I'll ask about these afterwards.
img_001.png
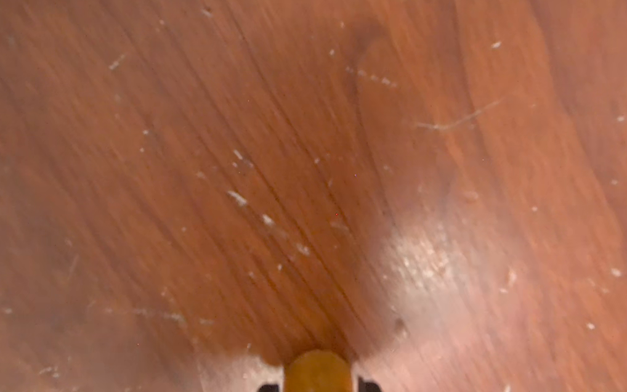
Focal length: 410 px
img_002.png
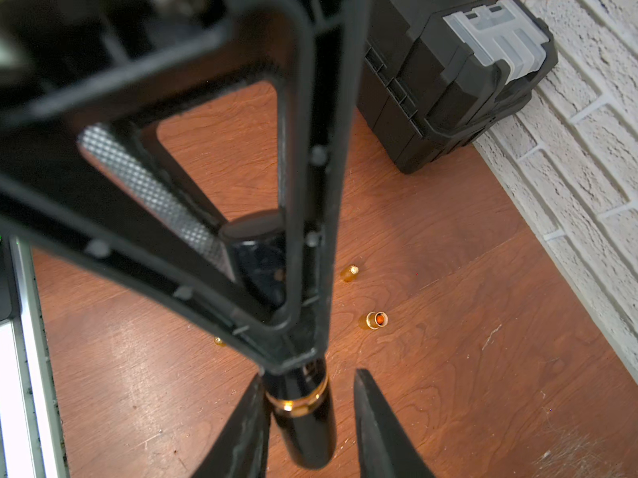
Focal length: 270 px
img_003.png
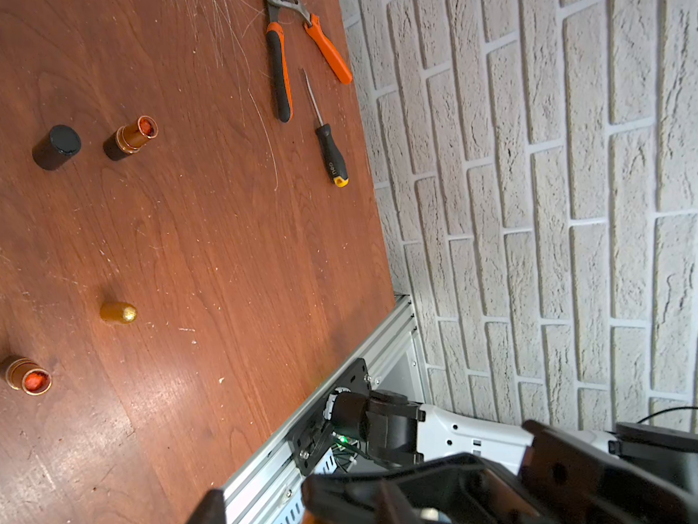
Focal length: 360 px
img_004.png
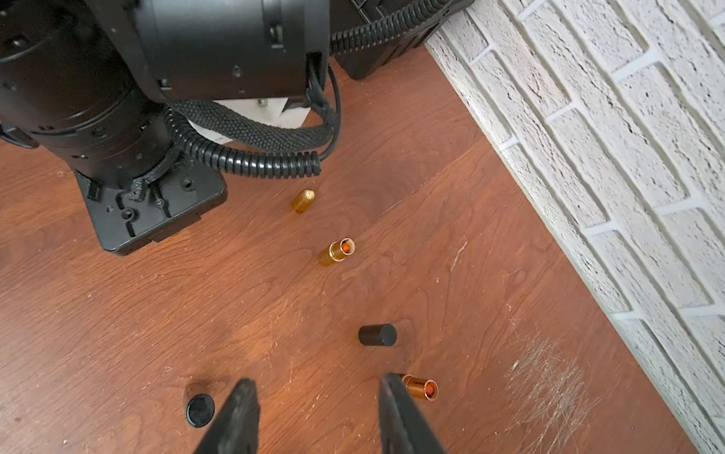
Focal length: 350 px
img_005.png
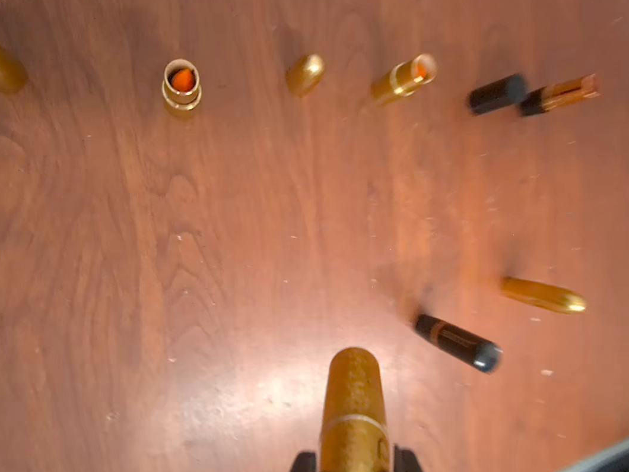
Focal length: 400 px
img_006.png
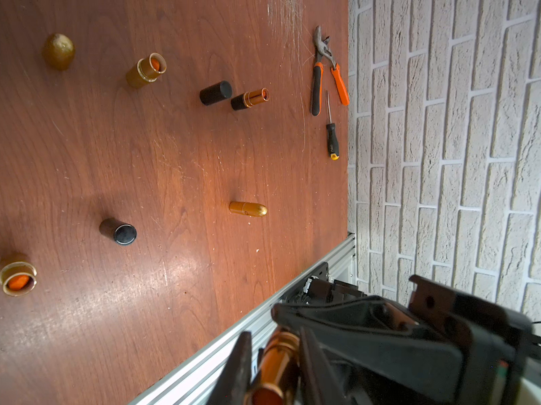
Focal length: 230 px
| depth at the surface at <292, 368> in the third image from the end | 355 millimetres |
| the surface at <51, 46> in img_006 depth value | 195 millimetres |
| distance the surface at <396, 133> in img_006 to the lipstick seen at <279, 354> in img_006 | 722 millimetres |
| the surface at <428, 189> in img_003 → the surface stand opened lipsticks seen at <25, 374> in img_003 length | 629 millimetres |
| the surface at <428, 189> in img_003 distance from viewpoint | 696 millimetres |
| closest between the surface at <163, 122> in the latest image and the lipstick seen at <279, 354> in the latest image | The lipstick seen at <279, 354> in the latest image |
